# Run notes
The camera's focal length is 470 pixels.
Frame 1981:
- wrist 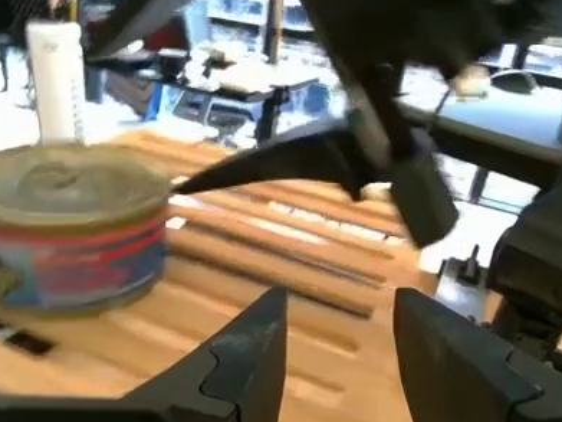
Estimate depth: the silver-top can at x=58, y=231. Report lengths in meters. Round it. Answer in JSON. {"estimate_m": 0.17}
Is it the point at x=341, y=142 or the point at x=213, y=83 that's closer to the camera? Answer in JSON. {"estimate": "point at x=341, y=142"}
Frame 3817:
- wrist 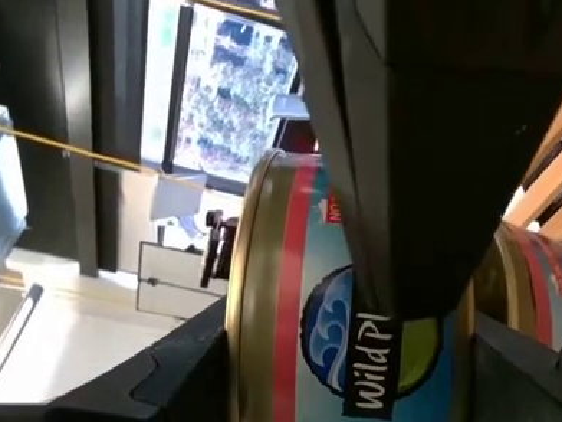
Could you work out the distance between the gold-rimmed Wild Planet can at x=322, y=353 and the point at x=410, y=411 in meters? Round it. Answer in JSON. {"estimate_m": 0.02}
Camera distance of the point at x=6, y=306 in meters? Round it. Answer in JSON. {"estimate_m": 3.85}
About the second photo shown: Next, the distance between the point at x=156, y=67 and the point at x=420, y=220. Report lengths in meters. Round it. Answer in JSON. {"estimate_m": 3.55}
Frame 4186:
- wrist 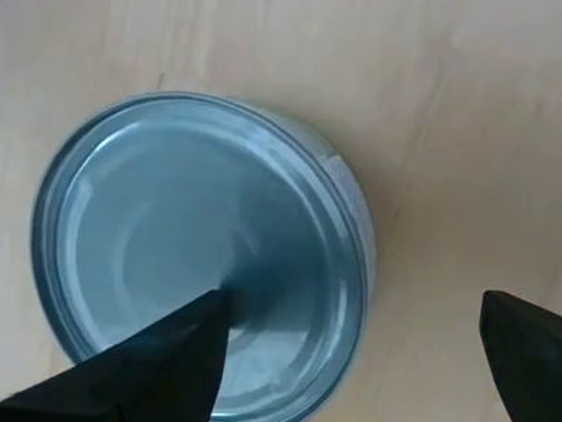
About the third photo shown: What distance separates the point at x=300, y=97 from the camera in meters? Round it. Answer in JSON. {"estimate_m": 0.12}
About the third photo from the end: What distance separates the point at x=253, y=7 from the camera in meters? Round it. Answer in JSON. {"estimate_m": 3.23}
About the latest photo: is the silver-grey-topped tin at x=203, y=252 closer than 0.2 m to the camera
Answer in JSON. {"estimate": true}
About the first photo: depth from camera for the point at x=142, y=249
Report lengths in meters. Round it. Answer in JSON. {"estimate_m": 0.19}
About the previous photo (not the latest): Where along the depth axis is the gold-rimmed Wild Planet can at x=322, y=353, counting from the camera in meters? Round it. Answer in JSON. {"estimate_m": 0.08}
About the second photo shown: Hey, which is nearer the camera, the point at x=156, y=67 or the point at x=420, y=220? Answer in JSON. {"estimate": "point at x=420, y=220"}
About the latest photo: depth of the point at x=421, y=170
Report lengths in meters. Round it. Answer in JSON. {"estimate_m": 0.11}
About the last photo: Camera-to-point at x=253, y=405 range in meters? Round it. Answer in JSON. {"estimate_m": 0.10}
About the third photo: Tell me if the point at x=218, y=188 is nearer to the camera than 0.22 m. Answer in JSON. {"estimate": true}
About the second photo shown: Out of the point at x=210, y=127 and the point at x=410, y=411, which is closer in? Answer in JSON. {"estimate": "point at x=410, y=411"}
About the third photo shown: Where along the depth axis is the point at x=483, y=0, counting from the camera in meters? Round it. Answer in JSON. {"estimate_m": 0.10}
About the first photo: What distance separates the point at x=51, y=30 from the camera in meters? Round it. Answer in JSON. {"estimate_m": 1.52}
